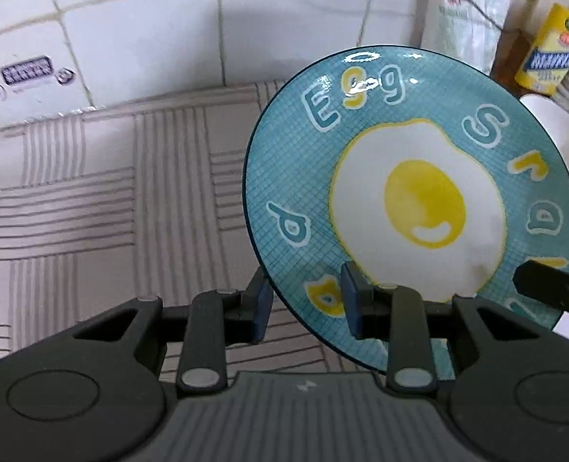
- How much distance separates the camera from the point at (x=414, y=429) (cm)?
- The estimated depth of the point at (x=414, y=429) from the camera is 5.0 centimetres.
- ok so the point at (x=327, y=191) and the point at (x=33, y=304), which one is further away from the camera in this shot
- Of the point at (x=327, y=191) and the point at (x=33, y=304), the one sitting further away is the point at (x=33, y=304).
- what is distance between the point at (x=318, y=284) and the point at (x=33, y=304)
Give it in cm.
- From the point at (x=318, y=284) to the point at (x=33, y=304) it is 23.5 centimetres.
